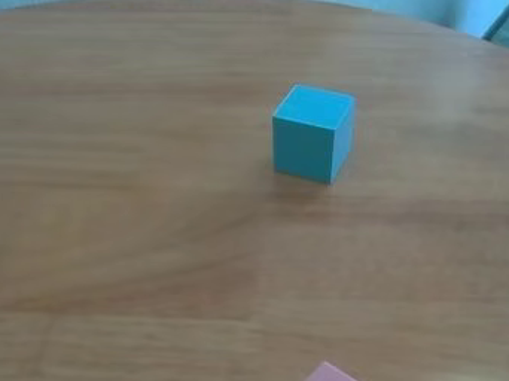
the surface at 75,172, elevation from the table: 0.00 m.
